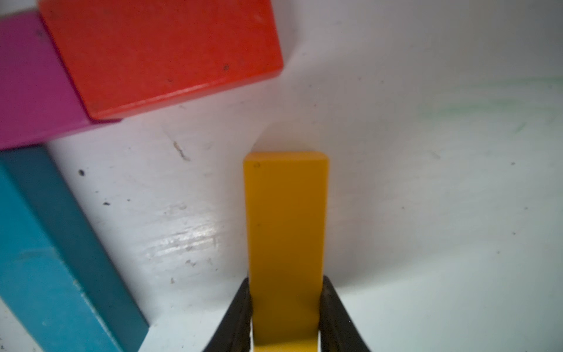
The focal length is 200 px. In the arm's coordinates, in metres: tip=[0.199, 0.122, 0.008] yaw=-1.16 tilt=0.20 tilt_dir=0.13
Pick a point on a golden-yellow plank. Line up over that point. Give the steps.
Golden-yellow plank: at (278, 331)
Going straight down, the gripper lands at: (281, 287)
Offset right in the picture ~ -0.002 m
Offset up in the picture ~ -0.002 m
Picture right, in the arm's axes = (cos(yaw), sin(yaw)) = (cos(-1.16), sin(-1.16)) = (0.399, -0.917)
Picture up, in the arm's axes = (-sin(yaw), cos(yaw)) = (0.917, 0.399)
Move = offset right * picture right + offset up * picture up = -0.002 * (0.399, -0.917) + (-0.002) * (0.917, 0.399) = (-0.003, 0.001) m
Goal = tip + move = (0.199, 0.122) + (-0.003, 0.001) = (0.196, 0.123) m
Length of the move = sqrt((-0.003)**2 + 0.001**2) = 0.003 m
Lined up already (within 0.02 m)? 0.003 < 0.02, so yes
